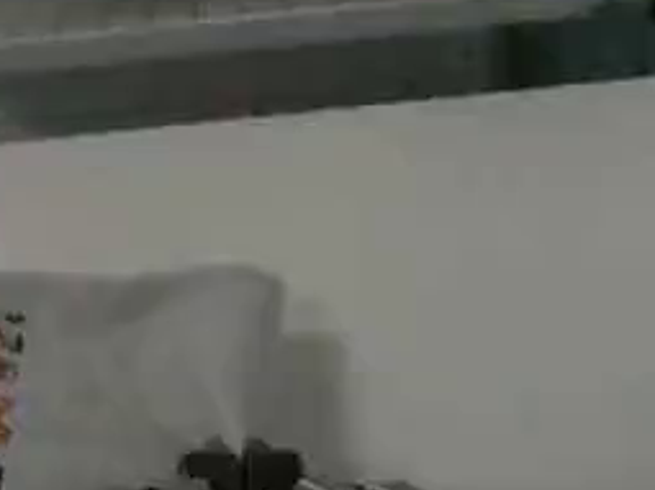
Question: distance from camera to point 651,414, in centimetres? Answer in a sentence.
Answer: Point 651,414 appears at a camera distance of 26.7 centimetres.

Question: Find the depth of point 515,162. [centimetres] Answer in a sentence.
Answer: Point 515,162 sits 44.7 centimetres from the camera.

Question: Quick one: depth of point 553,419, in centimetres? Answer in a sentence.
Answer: The distance between the lens and point 553,419 is 26.7 centimetres.

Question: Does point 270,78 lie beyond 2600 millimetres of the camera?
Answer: no

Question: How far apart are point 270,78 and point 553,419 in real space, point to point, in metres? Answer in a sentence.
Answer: The segment joining point 270,78 and point 553,419 has a length of 1.201 metres.

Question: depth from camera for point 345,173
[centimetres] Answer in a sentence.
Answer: In this image, the depth of point 345,173 is roughly 44.4 centimetres.

